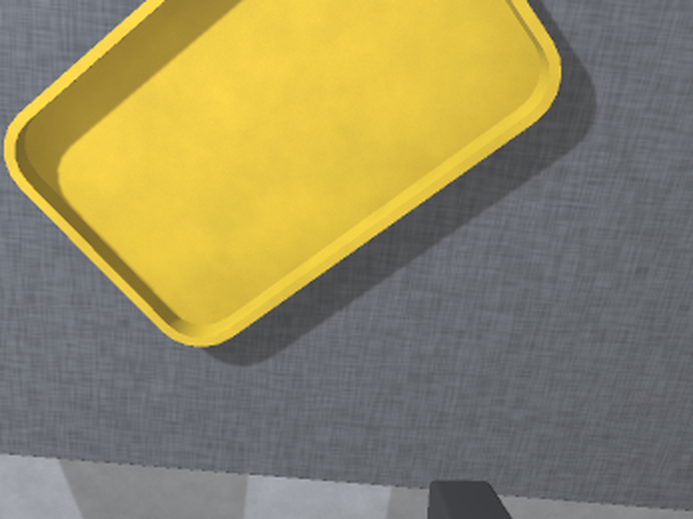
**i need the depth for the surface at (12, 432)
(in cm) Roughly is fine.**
roughly 46 centimetres

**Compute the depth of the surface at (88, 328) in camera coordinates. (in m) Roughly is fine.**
roughly 0.43 metres

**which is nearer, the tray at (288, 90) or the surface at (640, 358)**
the tray at (288, 90)

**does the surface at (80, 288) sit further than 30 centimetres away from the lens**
yes

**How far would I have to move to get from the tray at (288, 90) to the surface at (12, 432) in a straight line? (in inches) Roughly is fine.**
roughly 11 inches

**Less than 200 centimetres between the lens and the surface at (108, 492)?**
yes

